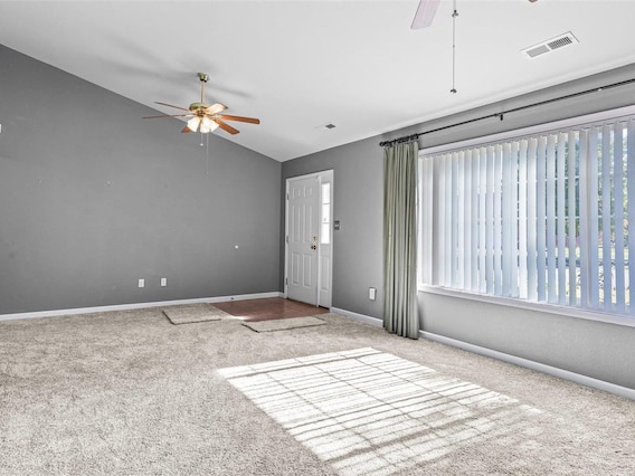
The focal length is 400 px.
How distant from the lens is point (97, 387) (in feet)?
10.2

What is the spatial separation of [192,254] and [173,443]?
4.82 meters

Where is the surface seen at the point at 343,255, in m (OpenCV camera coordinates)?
(0.40, 0.26, 6.16)

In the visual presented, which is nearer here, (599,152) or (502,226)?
(599,152)

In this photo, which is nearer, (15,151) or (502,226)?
(502,226)

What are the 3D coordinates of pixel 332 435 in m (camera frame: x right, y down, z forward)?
(0.09, 1.18, 2.43)

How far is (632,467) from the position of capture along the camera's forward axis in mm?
2114

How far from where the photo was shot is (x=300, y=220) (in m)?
7.25

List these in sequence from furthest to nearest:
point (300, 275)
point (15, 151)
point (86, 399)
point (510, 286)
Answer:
point (300, 275)
point (15, 151)
point (510, 286)
point (86, 399)

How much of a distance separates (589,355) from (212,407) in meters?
3.01

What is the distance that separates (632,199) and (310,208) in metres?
4.65

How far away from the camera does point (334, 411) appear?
2.77 metres

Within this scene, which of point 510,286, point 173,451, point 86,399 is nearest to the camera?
point 173,451

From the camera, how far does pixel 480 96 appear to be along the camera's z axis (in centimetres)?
403

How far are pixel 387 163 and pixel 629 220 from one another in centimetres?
276

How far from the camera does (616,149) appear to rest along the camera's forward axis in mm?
3165

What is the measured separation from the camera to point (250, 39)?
3947 mm

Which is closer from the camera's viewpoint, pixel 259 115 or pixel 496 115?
pixel 496 115

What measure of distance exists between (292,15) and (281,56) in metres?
0.71

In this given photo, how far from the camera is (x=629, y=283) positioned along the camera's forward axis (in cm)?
307

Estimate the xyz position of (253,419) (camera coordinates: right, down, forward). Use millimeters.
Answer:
(-413, 1168, 2601)

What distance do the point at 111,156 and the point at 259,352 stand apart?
4.01m

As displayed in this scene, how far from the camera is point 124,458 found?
2.12m
